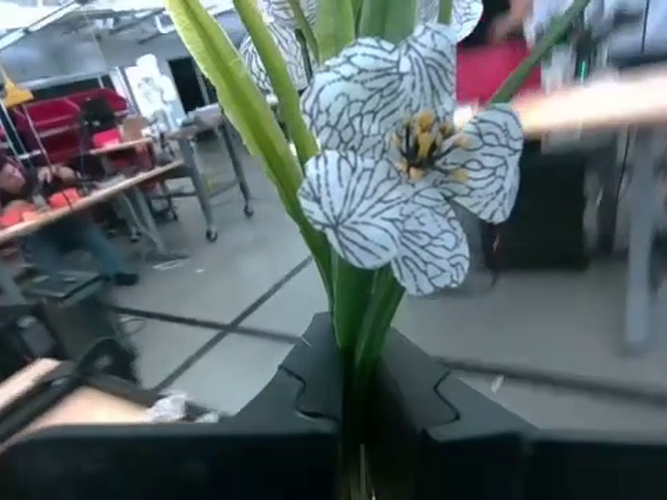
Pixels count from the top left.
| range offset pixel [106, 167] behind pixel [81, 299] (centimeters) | 157 |
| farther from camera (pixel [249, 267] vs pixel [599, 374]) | pixel [249, 267] |
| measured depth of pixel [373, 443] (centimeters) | 8 |
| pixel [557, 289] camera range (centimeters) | 218 |
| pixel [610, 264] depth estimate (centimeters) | 227 |
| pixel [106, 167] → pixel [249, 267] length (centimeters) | 167 |
